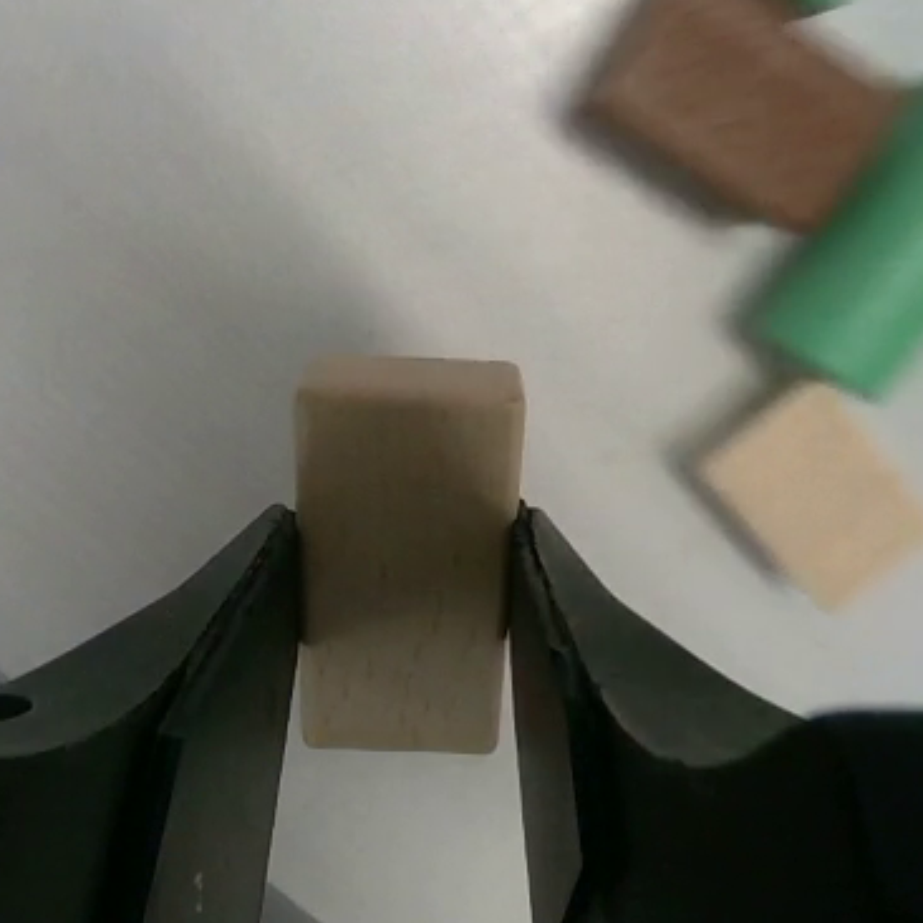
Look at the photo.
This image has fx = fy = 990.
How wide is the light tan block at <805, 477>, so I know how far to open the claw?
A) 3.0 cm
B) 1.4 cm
A

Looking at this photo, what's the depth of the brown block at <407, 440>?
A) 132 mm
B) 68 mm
A

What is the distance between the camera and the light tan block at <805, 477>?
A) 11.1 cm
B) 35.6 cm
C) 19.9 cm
C

